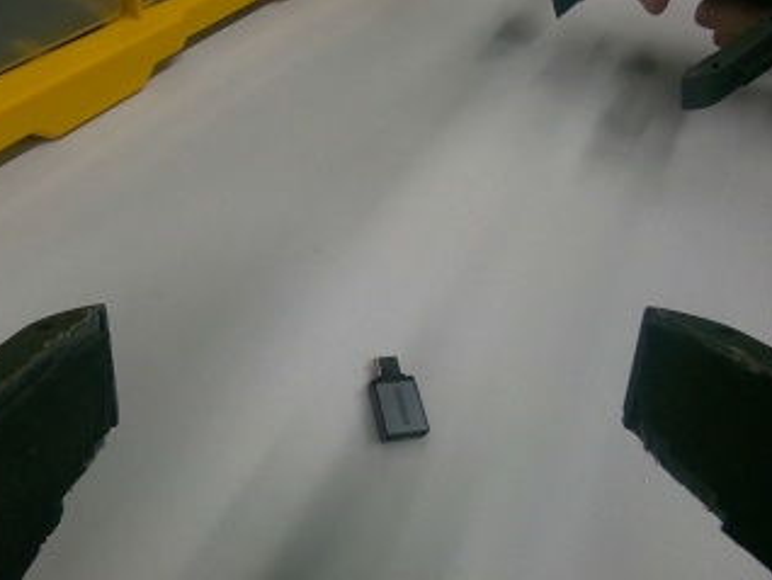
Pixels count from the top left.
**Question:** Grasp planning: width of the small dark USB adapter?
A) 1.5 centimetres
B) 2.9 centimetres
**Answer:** A

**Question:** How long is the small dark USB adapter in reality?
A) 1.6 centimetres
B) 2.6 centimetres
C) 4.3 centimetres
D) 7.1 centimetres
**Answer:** B

